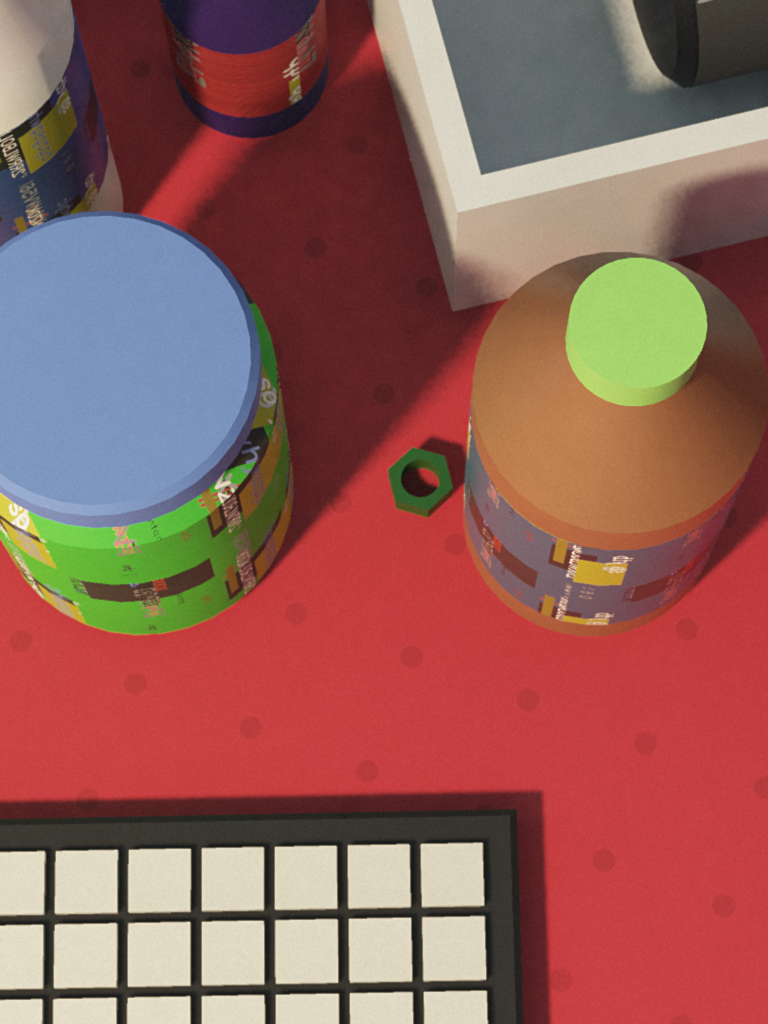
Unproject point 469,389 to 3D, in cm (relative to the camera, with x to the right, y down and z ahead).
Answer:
(2.4, -3.4, 73.4)

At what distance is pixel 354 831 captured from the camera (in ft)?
2.257

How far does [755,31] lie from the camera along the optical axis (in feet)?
2.323

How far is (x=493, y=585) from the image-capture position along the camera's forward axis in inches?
28.05

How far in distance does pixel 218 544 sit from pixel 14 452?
6.6 centimetres

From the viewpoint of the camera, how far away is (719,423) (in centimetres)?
60.1

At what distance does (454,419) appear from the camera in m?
0.732

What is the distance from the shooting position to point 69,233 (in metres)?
0.620

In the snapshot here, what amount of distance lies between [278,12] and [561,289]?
13.2 centimetres

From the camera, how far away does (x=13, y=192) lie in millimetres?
664

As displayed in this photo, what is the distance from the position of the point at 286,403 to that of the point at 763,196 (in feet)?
0.469

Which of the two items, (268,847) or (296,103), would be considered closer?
(268,847)

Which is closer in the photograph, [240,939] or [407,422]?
[240,939]

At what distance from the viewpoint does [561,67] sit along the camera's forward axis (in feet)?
2.482

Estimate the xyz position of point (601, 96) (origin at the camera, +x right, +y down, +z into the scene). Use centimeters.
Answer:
(6.2, -11.9, 75.4)

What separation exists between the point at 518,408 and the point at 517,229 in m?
0.100

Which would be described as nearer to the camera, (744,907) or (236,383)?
(236,383)
